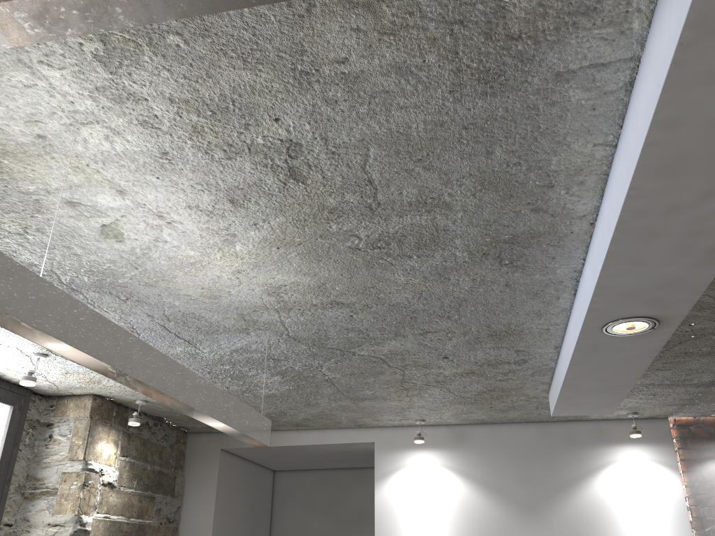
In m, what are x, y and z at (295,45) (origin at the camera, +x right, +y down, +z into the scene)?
(-0.13, -0.47, 1.29)

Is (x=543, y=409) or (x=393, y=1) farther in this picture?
(x=543, y=409)

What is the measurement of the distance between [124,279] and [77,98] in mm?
1057

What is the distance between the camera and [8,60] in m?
1.34

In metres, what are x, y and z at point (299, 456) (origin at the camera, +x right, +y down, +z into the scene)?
(-0.52, 1.68, 5.51)

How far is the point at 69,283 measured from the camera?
2424 millimetres

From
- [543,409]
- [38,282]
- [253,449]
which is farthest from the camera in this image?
[253,449]

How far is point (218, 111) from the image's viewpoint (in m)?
1.49

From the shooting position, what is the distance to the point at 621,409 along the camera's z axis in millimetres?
4281

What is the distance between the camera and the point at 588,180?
1.73 metres

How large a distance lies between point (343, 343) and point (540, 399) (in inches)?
66.2

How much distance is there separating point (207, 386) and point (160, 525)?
10.0 ft

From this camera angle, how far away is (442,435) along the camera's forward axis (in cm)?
479

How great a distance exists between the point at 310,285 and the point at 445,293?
54 cm

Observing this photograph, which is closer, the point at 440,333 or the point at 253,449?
the point at 440,333

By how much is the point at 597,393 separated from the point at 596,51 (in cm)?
248

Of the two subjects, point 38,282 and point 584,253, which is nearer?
point 38,282

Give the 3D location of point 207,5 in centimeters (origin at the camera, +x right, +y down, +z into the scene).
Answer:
(-27, -46, 109)

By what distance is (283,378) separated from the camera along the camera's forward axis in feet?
12.0

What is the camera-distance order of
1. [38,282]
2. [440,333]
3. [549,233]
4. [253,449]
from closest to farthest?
[38,282] → [549,233] → [440,333] → [253,449]

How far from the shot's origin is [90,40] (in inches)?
50.7

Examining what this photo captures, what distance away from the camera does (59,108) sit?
1482mm

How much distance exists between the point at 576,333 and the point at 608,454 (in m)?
2.41
